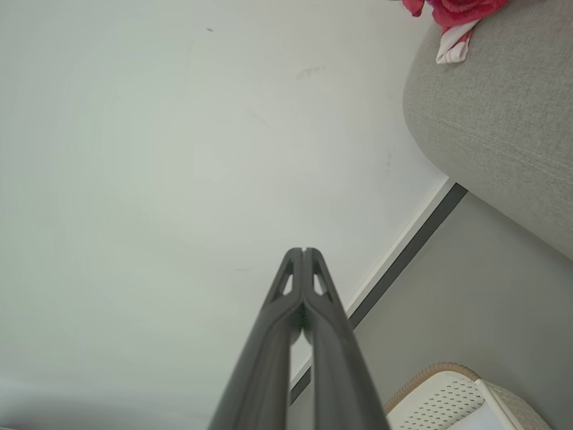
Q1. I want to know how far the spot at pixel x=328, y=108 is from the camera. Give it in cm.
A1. 53.4 centimeters

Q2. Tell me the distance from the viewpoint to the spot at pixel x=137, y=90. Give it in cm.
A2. 50.8 centimeters

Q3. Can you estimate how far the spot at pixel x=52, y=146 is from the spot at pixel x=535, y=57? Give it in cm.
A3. 68.1 centimeters

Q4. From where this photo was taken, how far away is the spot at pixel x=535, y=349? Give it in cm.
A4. 39.3 centimeters

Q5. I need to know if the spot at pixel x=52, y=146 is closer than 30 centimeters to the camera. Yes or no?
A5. no

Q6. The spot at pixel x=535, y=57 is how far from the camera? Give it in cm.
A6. 19.2 centimeters

